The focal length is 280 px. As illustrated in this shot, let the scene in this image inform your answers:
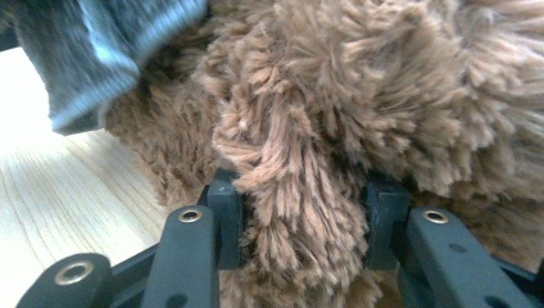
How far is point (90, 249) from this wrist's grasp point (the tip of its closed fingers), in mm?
126

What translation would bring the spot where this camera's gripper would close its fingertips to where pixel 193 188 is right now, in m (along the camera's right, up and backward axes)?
(-0.042, -0.008, -0.006)

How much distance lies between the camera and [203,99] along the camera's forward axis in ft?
0.323

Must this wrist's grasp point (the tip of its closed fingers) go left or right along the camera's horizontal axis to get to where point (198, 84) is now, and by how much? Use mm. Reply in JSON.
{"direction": "left", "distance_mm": 35}

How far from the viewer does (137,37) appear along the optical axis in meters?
0.122

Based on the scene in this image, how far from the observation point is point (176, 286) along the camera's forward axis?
0.161 feet

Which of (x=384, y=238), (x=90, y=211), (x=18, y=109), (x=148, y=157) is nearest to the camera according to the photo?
(x=384, y=238)

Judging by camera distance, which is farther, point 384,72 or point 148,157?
point 148,157

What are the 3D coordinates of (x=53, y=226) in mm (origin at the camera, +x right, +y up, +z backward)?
(-131, -44, -167)

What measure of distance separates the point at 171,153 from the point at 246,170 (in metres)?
0.060

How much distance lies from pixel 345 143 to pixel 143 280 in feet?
0.202

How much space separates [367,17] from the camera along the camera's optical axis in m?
0.066

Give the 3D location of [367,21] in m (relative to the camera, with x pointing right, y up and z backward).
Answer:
(0.023, 0.032, -0.066)

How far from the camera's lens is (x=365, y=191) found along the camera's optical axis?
0.080 metres

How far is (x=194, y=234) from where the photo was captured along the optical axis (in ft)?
0.207

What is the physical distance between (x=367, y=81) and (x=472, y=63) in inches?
0.96

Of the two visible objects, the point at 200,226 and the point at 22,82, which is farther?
the point at 22,82

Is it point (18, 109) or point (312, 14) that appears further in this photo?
point (18, 109)

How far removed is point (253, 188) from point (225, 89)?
3.3cm

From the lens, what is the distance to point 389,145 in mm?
74

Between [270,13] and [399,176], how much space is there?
0.204ft

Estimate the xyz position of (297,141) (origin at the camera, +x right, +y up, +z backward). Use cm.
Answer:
(0.7, 0.3, -7.8)

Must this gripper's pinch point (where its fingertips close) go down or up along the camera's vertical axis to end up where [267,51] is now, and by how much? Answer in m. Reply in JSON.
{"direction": "up", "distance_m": 0.036}

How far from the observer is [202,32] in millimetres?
109

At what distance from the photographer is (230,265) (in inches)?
3.16

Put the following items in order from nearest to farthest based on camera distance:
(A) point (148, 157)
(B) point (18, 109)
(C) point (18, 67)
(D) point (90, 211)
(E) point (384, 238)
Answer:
(E) point (384, 238)
(A) point (148, 157)
(D) point (90, 211)
(B) point (18, 109)
(C) point (18, 67)
